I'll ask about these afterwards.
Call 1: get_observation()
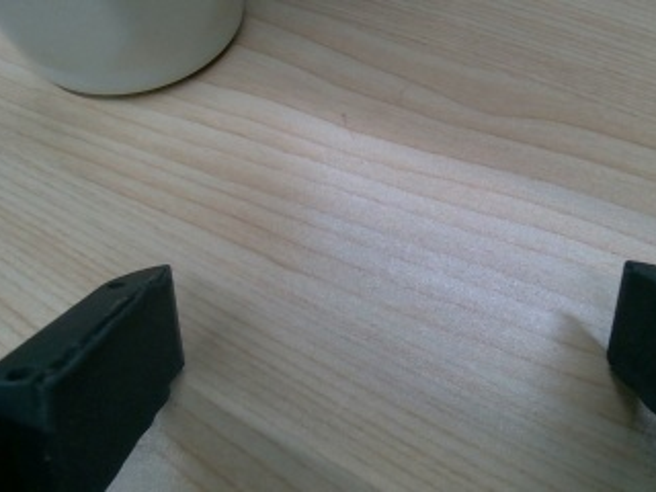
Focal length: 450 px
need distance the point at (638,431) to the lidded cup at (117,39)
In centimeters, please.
It's about 14.8 centimetres.
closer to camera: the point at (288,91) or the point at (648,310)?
The point at (648,310) is in front.
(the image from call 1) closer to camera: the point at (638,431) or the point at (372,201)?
Pretty sure it's the point at (638,431).
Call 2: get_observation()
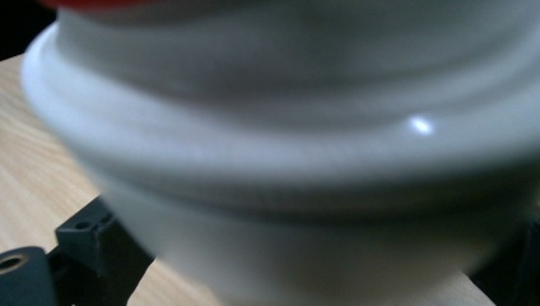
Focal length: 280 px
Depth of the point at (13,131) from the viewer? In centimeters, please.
It's about 27.5 centimetres away.
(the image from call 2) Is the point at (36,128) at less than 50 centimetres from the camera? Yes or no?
yes
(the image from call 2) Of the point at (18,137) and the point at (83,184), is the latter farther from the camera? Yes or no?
no
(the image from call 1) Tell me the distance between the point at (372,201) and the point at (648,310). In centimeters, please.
That's roughly 6.3 centimetres.
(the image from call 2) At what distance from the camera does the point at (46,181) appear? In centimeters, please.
I'd estimate 21.8 centimetres.
